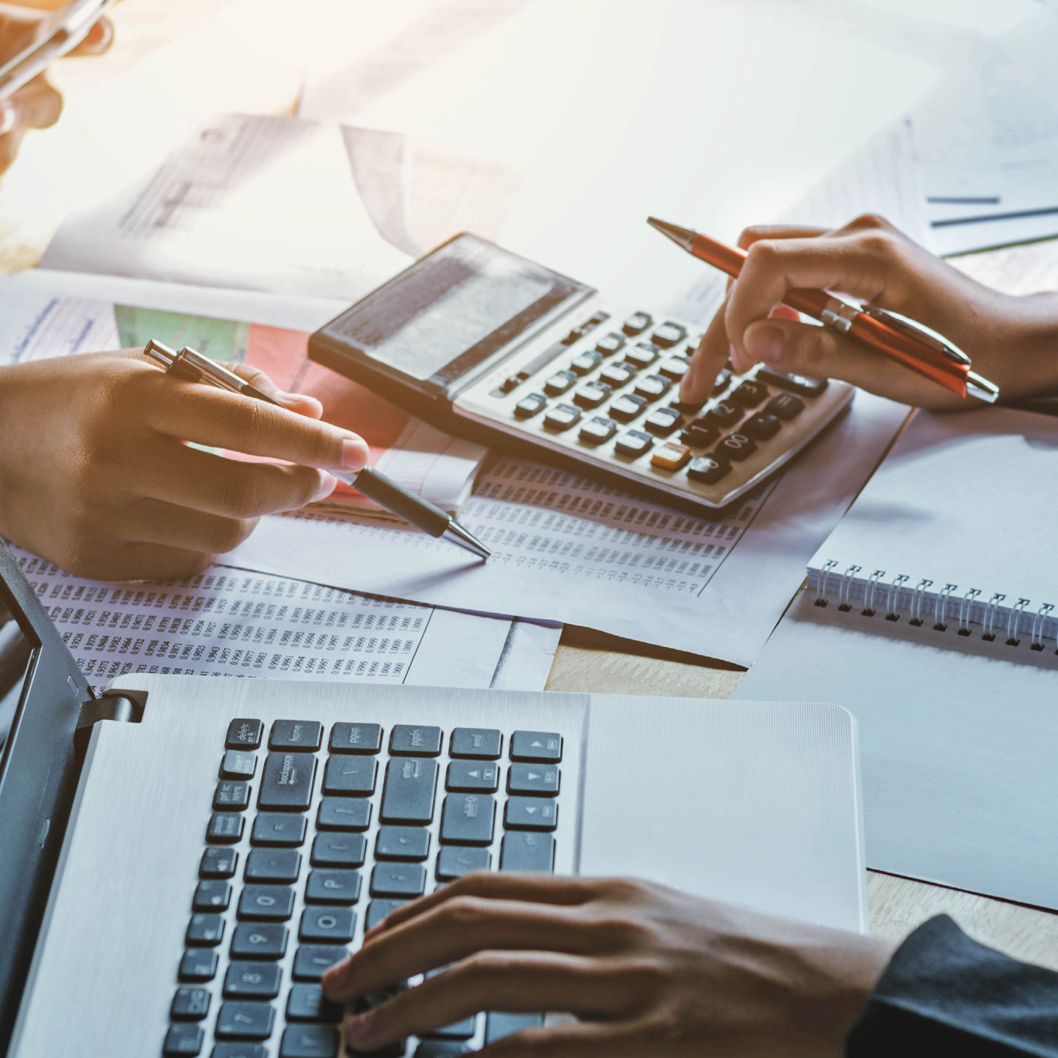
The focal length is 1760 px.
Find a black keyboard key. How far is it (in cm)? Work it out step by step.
Location: (408, 791)
Edges: (399, 822), (419, 758)
Size in pixels = sqrt((419 - 399)^2 + (822 - 758)^2) = 67 px
True size ≈ 1.9 cm
Distance from the camera = focal length * true size / size in pixels = 1760 * 1.9 / 67 = 49.9 cm
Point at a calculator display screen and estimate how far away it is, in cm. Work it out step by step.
Location: (454, 309)
Edges: (350, 343), (579, 283)
Size in pixels = sqrt((579 - 350)^2 + (343 - 283)^2) = 237 px
True size ≈ 9.0 cm
Distance from the camera = focal length * true size / size in pixels = 1760 * 9.0 / 237 = 66.8 cm
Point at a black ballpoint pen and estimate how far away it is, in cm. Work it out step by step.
Location: (359, 478)
Edges: (152, 339), (489, 555)
Size in pixels = sqrt((489 - 152)^2 + (555 - 339)^2) = 400 px
True size ≈ 13.5 cm
Distance from the camera = focal length * true size / size in pixels = 1760 * 13.5 / 400 = 59.4 cm
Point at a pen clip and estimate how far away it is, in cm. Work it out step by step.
Location: (916, 332)
Edges: (861, 305), (970, 361)
Size in pixels = sqrt((970 - 861)^2 + (361 - 305)^2) = 123 px
True size ≈ 4.4 cm
Distance from the camera = focal length * true size / size in pixels = 1760 * 4.4 / 123 = 63.0 cm
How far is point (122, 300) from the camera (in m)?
0.726
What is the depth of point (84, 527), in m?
0.585
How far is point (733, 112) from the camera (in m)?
0.869
